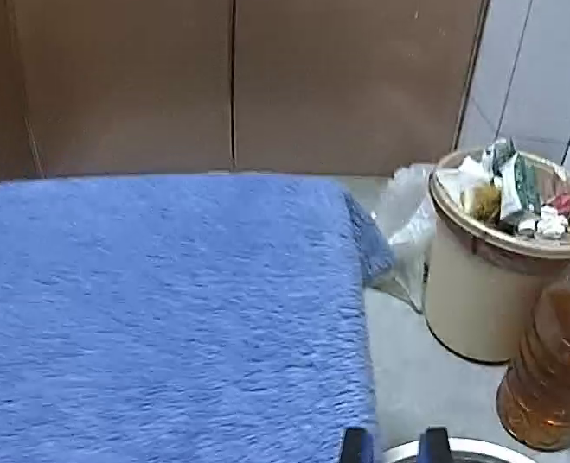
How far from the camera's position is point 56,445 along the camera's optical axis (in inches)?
8.39

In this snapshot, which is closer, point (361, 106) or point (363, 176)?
point (361, 106)

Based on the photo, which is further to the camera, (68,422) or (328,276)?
(328,276)

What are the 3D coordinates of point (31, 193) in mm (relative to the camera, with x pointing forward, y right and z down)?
(380, -198, -34)

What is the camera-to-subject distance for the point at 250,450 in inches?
8.32

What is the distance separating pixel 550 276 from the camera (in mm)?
643

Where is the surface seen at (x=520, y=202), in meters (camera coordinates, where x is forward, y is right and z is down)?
(0.718, 0.337, -0.048)

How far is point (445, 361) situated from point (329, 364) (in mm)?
647

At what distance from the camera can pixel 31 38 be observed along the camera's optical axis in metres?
0.912

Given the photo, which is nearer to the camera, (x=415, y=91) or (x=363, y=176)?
(x=415, y=91)

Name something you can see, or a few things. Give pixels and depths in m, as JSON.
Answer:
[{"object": "blue-covered table", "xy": [100, 345], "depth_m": 0.261}]

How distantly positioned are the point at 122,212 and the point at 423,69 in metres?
0.756

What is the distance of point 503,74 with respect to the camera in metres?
0.806

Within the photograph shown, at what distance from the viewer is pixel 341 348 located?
257mm

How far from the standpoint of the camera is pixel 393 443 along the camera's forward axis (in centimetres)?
71.0

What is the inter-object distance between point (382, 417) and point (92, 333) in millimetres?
584

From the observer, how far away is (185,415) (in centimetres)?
22.7

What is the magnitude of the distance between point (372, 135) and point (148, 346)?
85.3cm
